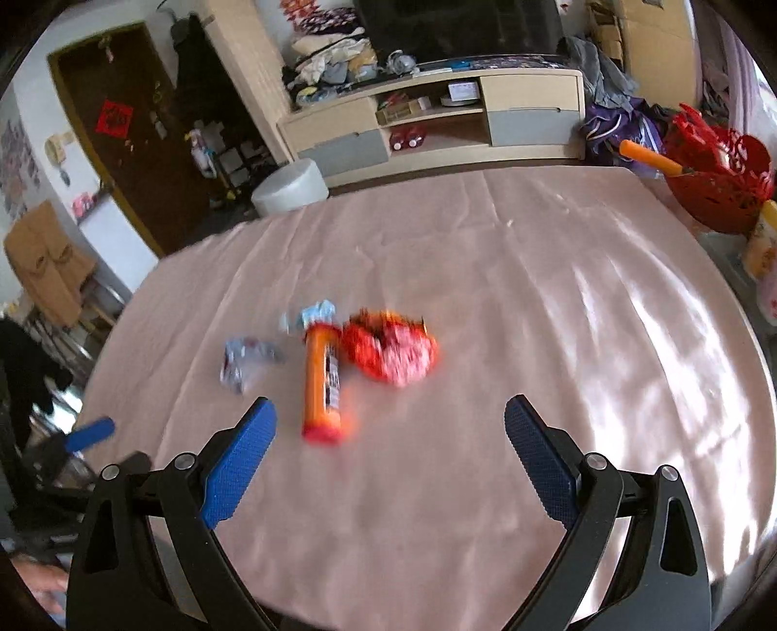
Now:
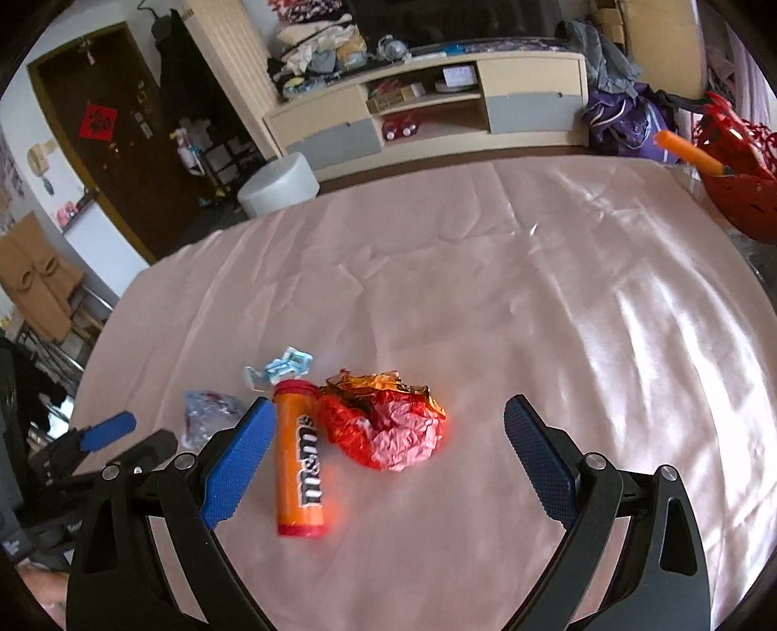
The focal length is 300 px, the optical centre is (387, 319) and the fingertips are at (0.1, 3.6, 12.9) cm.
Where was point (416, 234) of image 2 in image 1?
[417, 225]
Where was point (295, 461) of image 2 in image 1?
[322, 376]
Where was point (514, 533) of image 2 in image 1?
[490, 433]
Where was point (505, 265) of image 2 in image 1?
[485, 247]
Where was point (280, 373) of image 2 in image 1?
[312, 315]
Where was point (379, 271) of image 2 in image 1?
[387, 252]
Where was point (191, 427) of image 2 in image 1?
[228, 368]
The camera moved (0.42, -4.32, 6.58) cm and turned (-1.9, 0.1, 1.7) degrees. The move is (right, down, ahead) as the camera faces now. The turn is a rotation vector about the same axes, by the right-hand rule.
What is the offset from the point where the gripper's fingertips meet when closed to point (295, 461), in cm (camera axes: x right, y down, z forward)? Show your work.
In image 1: (322, 376)
Lens distortion: too large to triangulate
Depth ≈ 14.8 cm
Right of the camera ≈ -5.1 cm
Down from the camera ≈ 7.9 cm
From the fingertips = (right, down, depth) − fingertips = (-5.1, 7.9, 14.8) − (0.1, 3.6, 12.9) = (-5.2, 4.3, 1.9) cm
Is that point where the fingertips would close? no
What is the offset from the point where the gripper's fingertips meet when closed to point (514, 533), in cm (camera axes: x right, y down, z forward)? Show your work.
In image 1: (490, 433)
Lens distortion: too large to triangulate
Depth ≈ 11.4 cm
Right of the camera ≈ 6.5 cm
Down from the camera ≈ 10.9 cm
From the fingertips = (right, down, depth) − fingertips = (6.5, 10.9, 11.4) − (0.1, 3.6, 12.9) = (6.4, 7.3, -1.5) cm
Is that point where the fingertips would close? no
